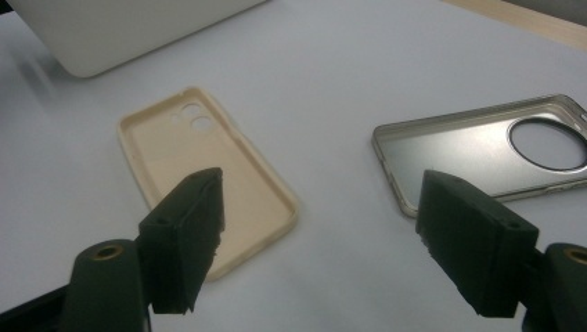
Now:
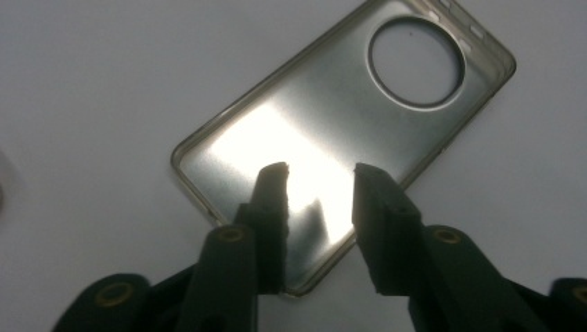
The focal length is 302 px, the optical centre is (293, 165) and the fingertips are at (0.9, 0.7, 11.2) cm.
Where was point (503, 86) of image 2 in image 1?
out of view
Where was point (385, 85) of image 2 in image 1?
[519, 151]
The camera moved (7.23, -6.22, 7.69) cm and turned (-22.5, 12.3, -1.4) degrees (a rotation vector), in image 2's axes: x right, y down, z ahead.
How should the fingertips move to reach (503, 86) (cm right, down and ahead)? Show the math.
Match in image 1: out of view, so can't triangulate
Depth ~ 15.8 cm
Right of the camera = (x - centre x) * depth / focal length = (503 - 293) * 15.8 / 302 = 11.0 cm
Down from the camera = (y - centre y) * depth / focal length = (86 - 165) * 15.8 / 302 = -4.1 cm
Offset = (right, down, depth) - fingertips = (11.0, -4.1, 15.8) - (0.9, 0.7, 11.2) = (10.1, -4.8, 4.6) cm
Would the fingertips close on that exact spot? no
